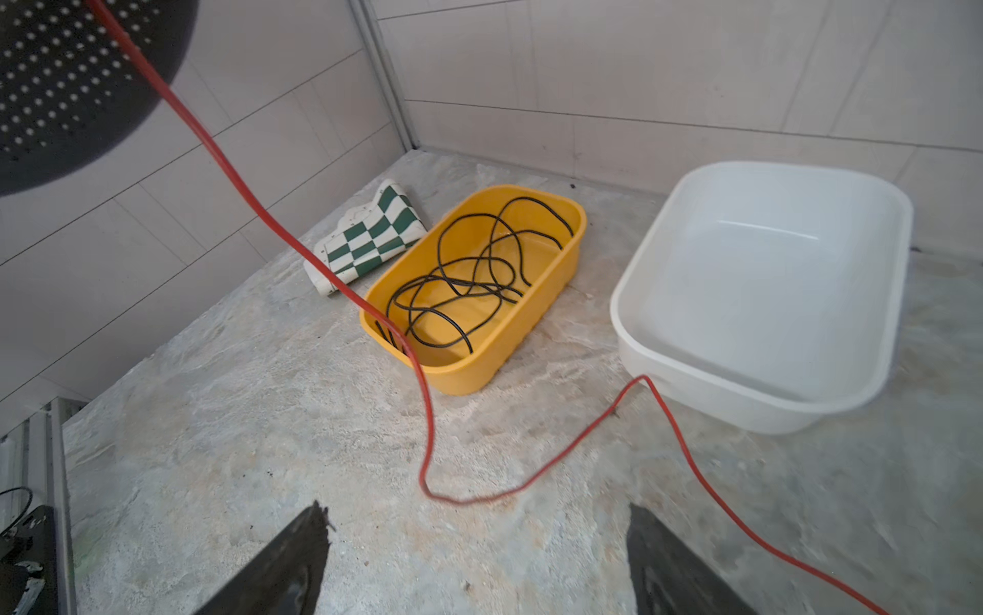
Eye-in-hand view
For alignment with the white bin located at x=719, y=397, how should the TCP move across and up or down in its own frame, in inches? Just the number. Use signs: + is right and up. (+6.8, -2.2)
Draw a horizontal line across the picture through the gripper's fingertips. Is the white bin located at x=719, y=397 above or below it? above
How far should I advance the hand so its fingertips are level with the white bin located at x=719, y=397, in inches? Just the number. 5.1
